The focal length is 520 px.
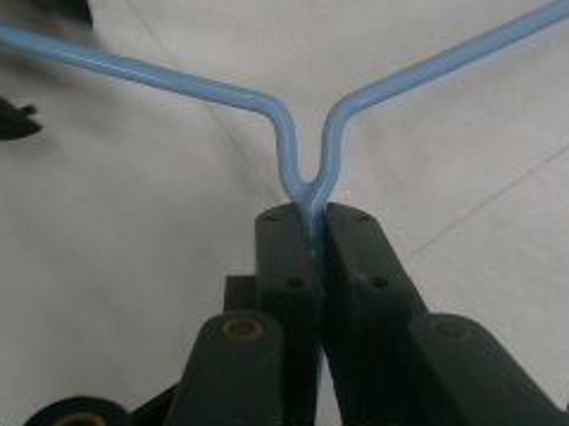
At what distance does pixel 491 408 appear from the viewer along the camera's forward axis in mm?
58

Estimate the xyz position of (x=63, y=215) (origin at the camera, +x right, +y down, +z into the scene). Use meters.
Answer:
(-0.062, 0.001, 0.142)

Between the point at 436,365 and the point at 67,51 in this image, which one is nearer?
the point at 436,365

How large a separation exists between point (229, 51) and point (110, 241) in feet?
0.202

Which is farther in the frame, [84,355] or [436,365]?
[84,355]

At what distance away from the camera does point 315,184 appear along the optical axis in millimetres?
104

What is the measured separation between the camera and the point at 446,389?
61mm

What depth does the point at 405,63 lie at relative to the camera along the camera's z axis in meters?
0.136

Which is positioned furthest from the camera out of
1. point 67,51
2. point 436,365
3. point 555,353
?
point 555,353

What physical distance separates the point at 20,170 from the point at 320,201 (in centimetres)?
8.9

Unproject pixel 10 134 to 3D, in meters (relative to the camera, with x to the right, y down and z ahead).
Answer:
(-0.066, -0.019, 0.122)

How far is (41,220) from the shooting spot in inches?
5.59

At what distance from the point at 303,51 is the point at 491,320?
0.089m

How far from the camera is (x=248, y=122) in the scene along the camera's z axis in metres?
0.139

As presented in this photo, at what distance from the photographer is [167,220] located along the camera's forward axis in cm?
14.2

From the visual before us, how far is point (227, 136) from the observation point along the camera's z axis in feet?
0.456

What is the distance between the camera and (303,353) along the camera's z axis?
7.7 centimetres

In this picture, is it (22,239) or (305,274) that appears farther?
(22,239)

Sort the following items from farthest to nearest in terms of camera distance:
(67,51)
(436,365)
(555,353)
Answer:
(555,353), (67,51), (436,365)

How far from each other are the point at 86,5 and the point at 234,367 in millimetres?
106

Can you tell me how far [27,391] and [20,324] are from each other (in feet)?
0.068

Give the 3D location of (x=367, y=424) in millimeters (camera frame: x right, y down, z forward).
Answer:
(13, 32, 79)

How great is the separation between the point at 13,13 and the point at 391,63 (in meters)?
0.101
